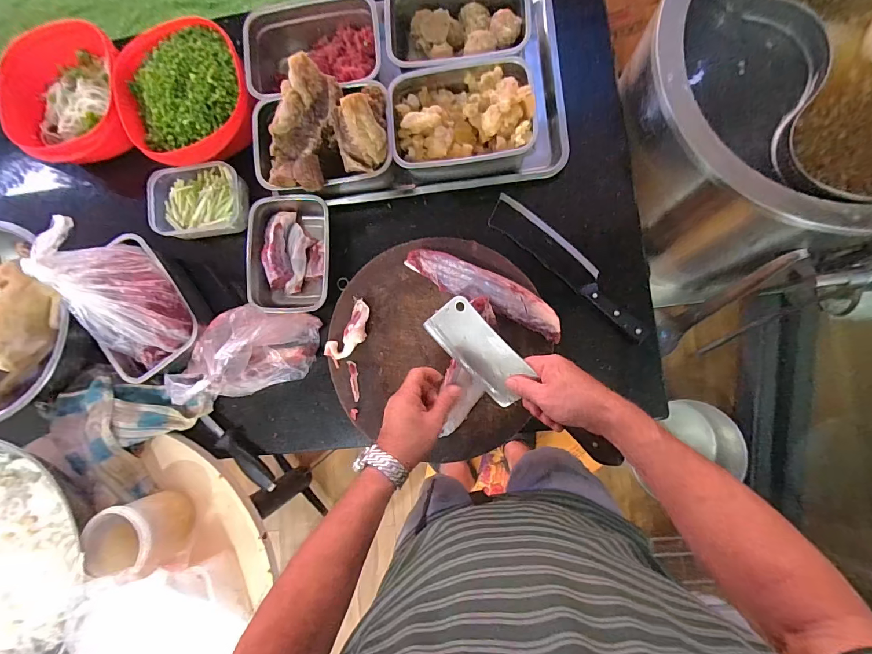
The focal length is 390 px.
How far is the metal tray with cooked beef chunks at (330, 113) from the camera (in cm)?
56.8
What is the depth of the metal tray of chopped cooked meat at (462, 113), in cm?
58.3
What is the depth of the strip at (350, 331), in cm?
59.4
